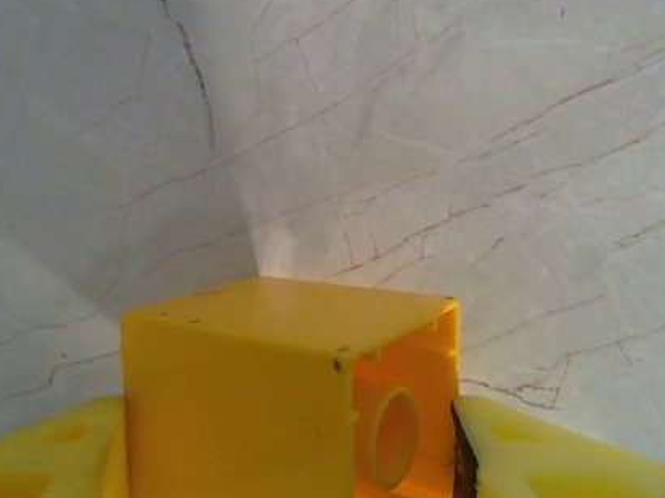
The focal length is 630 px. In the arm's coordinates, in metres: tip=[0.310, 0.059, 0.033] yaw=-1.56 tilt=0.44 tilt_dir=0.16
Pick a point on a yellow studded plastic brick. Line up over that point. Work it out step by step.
Yellow studded plastic brick: pixel (288, 402)
Where the gripper would land: (288, 434)
Gap right in the picture: about 0.002 m
Gap up in the picture: about 0.012 m
Picture right, in the arm's axes = (cos(yaw), sin(yaw)) = (cos(-1.56), sin(-1.56)) = (0.011, -1.000)
Picture up, in the arm's axes = (-sin(yaw), cos(yaw)) = (1.000, 0.011)
Move = gap right * picture right + gap up * picture up = 0.002 * (0.011, -1.000) + 0.012 * (1.000, 0.011) = (0.012, -0.002) m
New position = tip + move = (0.310, 0.059) + (0.012, -0.002) = (0.322, 0.057) m
Length of the move = sqrt(0.012^2 + (-0.002)^2) = 0.012 m
Lined up before the move (within 0.02 m)? 0.012 < 0.02, so yes
